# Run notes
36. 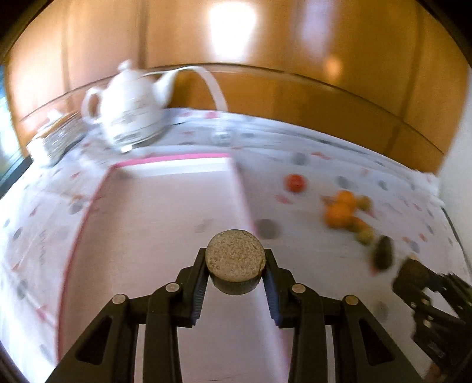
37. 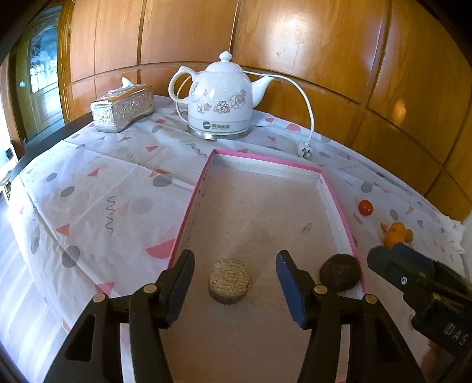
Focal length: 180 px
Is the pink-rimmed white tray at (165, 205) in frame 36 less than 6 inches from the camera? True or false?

false

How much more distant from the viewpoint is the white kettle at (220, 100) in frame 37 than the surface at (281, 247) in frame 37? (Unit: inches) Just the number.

4.5

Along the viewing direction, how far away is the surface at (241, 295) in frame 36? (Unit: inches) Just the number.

5.8

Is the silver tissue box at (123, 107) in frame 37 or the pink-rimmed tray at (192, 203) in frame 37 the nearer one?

pink-rimmed tray

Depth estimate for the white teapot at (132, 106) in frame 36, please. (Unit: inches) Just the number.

10.5

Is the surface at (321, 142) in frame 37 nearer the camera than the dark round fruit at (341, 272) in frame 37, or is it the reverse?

dark round fruit at (341, 272) in frame 37

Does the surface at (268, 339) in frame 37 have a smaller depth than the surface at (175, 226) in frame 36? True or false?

true

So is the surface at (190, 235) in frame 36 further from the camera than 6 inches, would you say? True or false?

true

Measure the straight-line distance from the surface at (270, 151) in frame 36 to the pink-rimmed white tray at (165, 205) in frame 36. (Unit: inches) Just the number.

8.3

